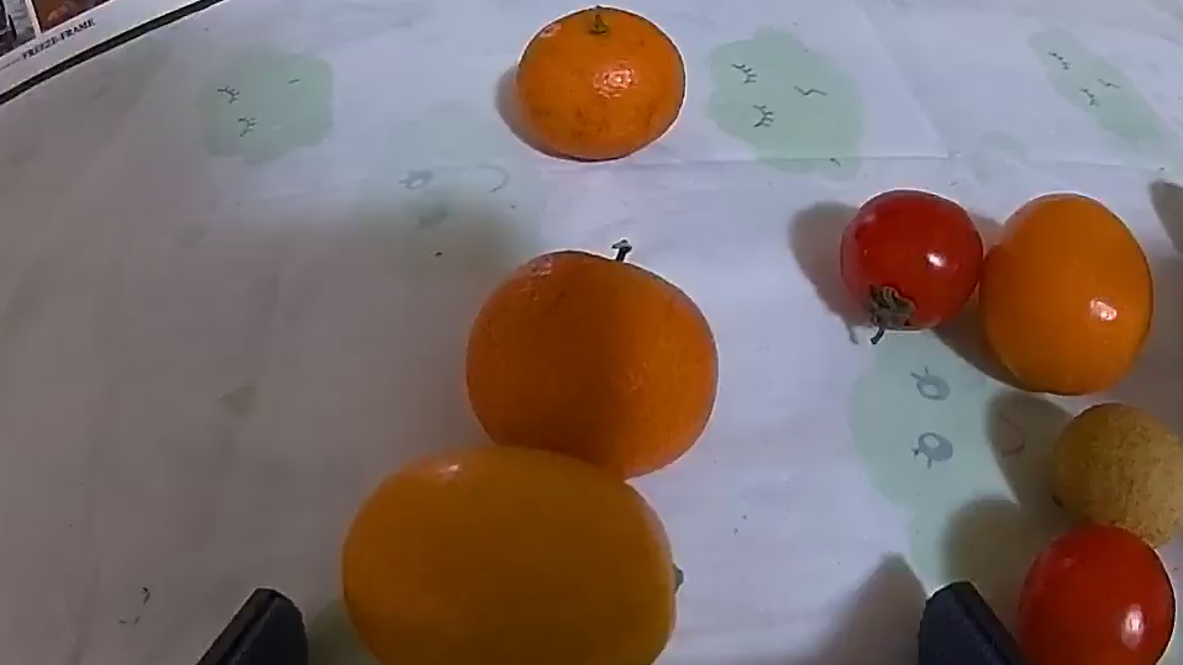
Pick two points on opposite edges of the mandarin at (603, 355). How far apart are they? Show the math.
True size ~ 3.8 cm
Edge pixels: (476, 321), (717, 386)
Size in the image = sqrt((717 - 476)**2 + (386 - 321)**2) = 250 px
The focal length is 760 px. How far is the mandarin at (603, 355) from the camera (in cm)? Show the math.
Depth = focal length * true size / size in the image = 760 * 3.8 / 250 = 11.6 cm
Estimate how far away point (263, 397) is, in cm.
14.1
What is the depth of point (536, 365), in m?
0.107
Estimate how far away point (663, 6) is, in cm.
23.0
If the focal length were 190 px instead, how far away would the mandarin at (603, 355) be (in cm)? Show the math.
Depth = focal length * true size / size in the image = 190 * 3.8 / 250 = 2.9 cm
